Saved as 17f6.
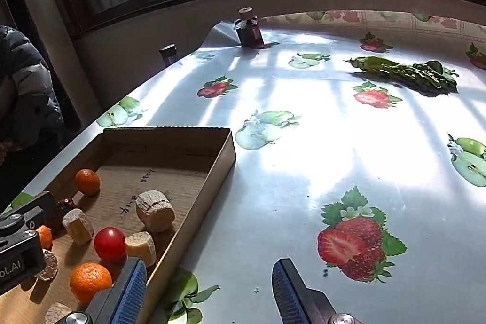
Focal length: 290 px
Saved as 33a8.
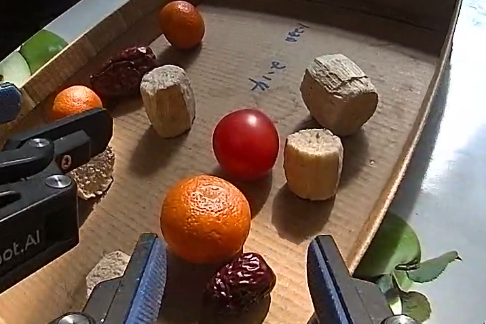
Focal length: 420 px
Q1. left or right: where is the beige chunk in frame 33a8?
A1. right

